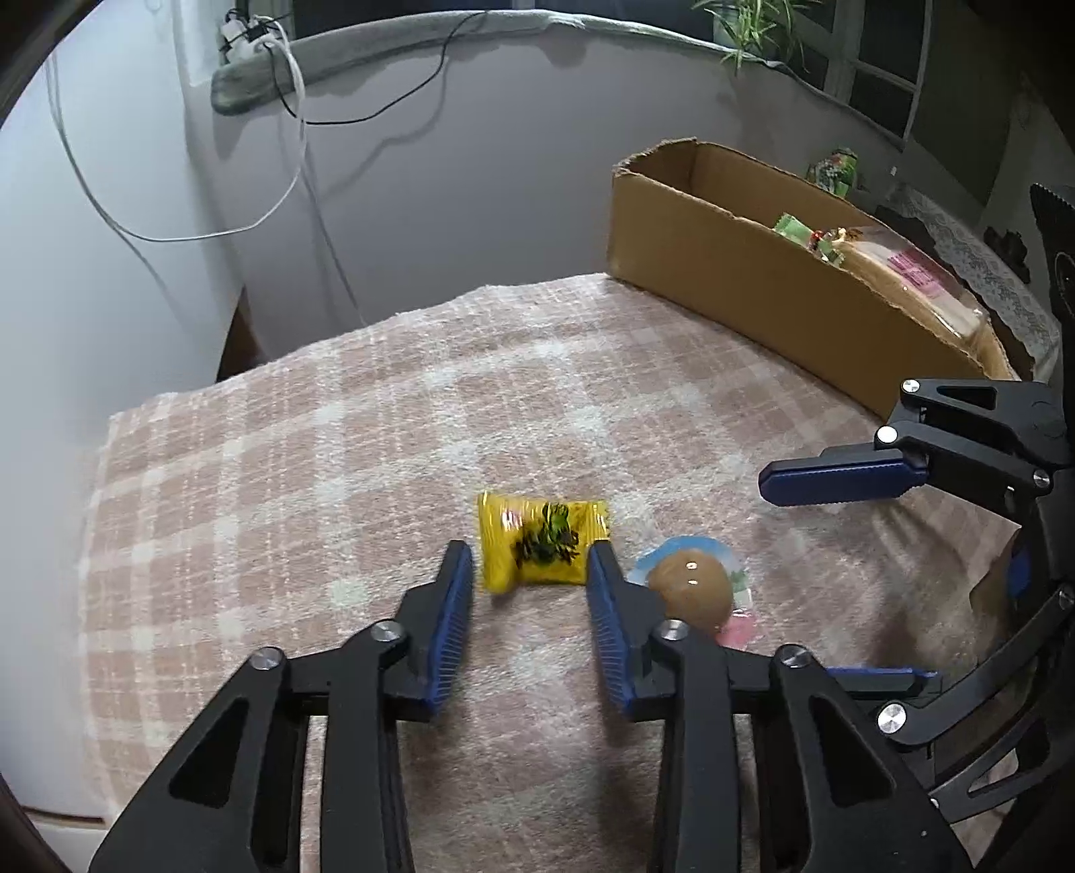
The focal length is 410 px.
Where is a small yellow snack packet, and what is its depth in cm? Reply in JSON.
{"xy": [531, 540], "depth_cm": 11.9}
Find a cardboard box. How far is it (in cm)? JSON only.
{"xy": [696, 210], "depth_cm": 15.1}
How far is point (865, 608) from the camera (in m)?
0.11
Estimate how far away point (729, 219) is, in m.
0.14
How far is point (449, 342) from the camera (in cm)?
17.4
